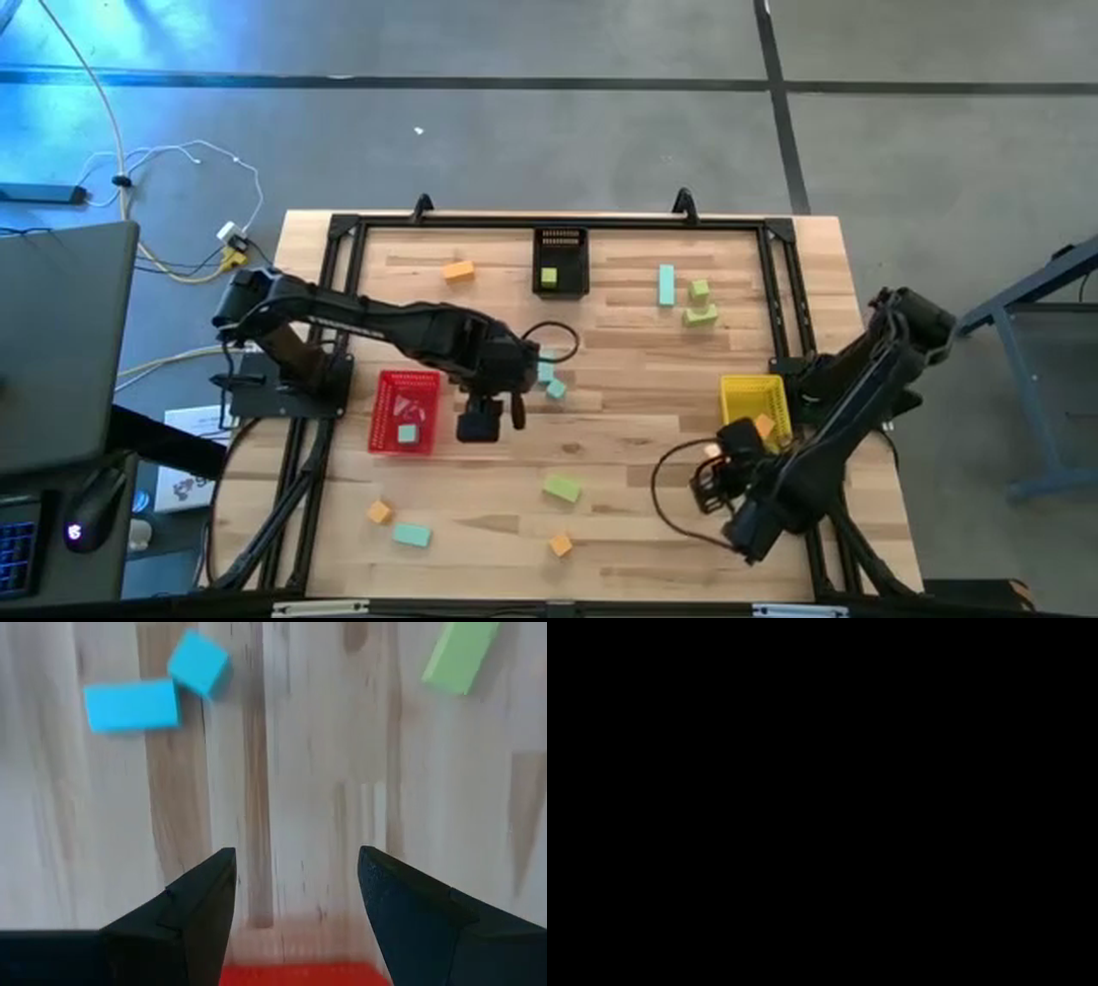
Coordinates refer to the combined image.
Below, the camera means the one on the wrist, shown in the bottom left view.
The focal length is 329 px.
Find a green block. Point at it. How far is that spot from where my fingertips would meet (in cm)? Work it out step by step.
Where the fingertips would meet: pixel (302, 864), depth: about 11.0 cm
Green block: pixel (461, 655), depth: about 22.0 cm
Ahead = object depth - fingertip depth = 22.0 - 11.0 = 11.0 cm
Right of the fingertips: about 11.8 cm
Down from the fingertips: about -12.2 cm
Total distance = sqrt(ahead^2 + right^2 + down^2) = sqrt(11.0^2 + 11.8^2 + (-12.2)^2) = 20.2 cm
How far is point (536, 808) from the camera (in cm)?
24.8
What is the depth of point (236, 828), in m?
0.25
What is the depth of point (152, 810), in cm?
24.4
